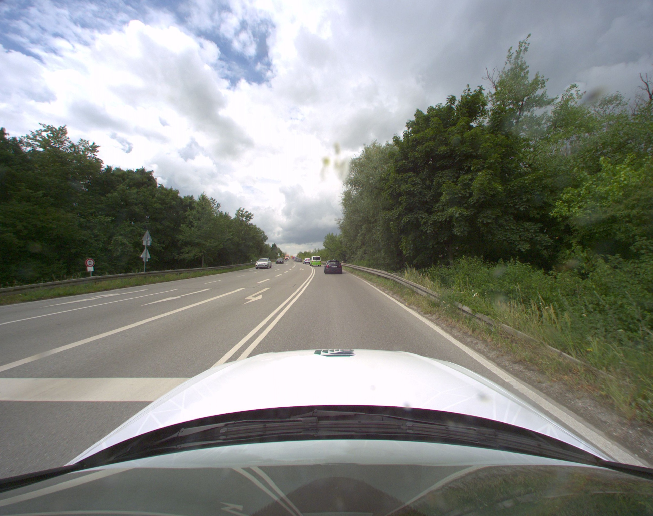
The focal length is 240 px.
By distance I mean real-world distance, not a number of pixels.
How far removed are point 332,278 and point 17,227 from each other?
2357 centimetres

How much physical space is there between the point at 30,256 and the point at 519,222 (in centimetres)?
3306

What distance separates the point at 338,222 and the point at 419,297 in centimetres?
2092

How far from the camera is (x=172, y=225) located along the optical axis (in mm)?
31752

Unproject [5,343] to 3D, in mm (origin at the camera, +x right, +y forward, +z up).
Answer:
(-6184, 4641, -1629)

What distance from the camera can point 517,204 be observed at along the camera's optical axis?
11.1m

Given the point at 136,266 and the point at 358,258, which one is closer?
the point at 136,266

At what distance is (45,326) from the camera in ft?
19.5

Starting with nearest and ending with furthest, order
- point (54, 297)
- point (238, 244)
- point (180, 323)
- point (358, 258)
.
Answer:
point (180, 323), point (54, 297), point (358, 258), point (238, 244)

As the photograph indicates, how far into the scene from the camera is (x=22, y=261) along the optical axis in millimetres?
18760

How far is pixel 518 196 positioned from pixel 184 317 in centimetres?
1386

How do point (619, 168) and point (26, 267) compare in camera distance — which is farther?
point (26, 267)

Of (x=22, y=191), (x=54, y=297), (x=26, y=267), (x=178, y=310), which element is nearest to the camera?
(x=178, y=310)

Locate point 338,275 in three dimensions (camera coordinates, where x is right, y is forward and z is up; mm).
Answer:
(724, 23502, -1756)

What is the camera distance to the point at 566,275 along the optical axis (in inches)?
274

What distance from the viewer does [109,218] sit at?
94.5 ft

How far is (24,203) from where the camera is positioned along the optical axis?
19.5 metres

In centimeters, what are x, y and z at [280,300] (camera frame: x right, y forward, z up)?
(-187, 900, -161)

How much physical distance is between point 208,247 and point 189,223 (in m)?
5.04

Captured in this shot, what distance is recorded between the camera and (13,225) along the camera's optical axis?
1772cm

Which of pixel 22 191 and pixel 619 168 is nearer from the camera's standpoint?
pixel 619 168

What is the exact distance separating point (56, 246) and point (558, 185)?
118 ft

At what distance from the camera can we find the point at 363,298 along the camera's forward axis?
921 cm
